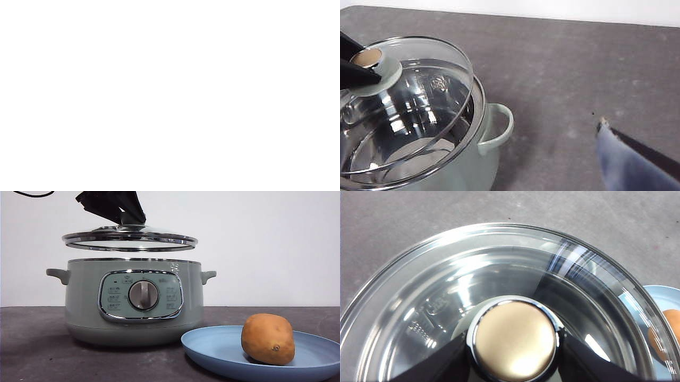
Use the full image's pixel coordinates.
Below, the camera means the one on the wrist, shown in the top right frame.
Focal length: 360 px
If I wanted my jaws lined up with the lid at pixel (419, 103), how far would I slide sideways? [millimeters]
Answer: 82 mm left
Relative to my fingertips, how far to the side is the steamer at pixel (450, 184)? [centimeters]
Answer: 2.3 cm left
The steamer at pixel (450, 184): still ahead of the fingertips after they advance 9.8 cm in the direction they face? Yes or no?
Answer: yes
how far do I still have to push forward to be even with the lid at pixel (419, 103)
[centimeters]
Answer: 38.6 cm
